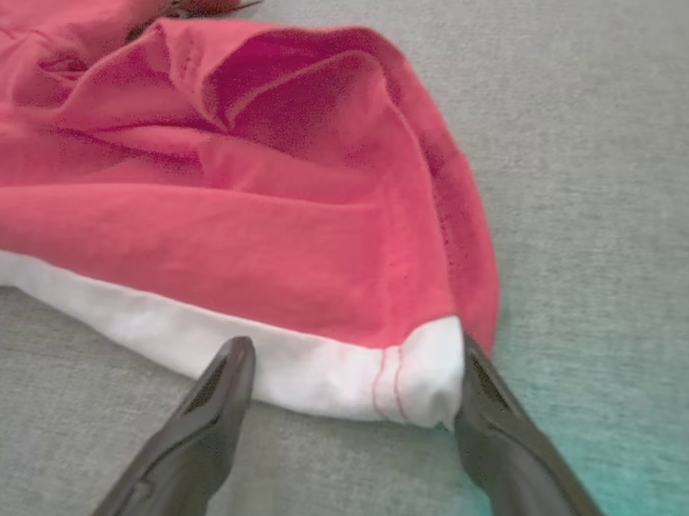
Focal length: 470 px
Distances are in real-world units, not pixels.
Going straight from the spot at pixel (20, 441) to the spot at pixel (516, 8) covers 23.9 cm.
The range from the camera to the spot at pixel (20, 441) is 10.8 cm.
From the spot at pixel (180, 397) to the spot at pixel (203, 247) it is 3.8 cm.
